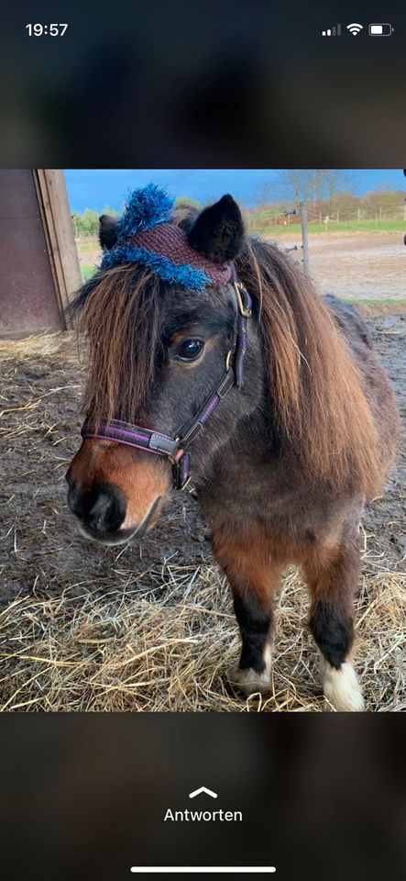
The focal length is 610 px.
Q: Tell me the actual length of the halter cheek strap. Give it in m. Leave out the unit.
A: 0.270
Q: Could you work out the distance between the pom pom at pixel <145, 210> and the knitted hat at pixel <161, 243> (m)? Leave out the unit.
A: 0.048
Q: I want to know how far the pom pom is from the camera. Give it in m. Leave out the unit.
A: 0.830
